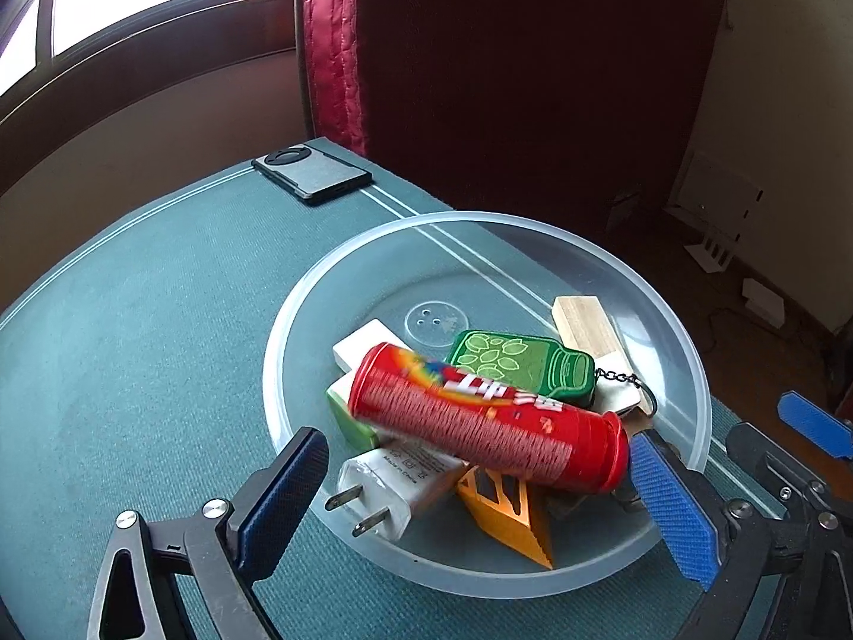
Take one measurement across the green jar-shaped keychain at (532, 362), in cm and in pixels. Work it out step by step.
True size ≈ 6.4 cm
Opposite edges: (455, 340), (595, 381)
Size in pixels = √((595 - 455)² + (381 - 340)²) = 146 px
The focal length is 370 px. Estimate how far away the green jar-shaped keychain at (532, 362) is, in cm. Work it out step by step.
Depth = focal length · true size / size in pixels = 370 · 6.4 / 146 = 16.2 cm
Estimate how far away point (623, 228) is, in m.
1.231
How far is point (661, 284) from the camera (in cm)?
141.9
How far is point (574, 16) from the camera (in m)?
0.447
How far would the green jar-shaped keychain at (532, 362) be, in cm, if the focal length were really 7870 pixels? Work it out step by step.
Depth = focal length · true size / size in pixels = 7870 · 6.4 / 146 = 345.0 cm
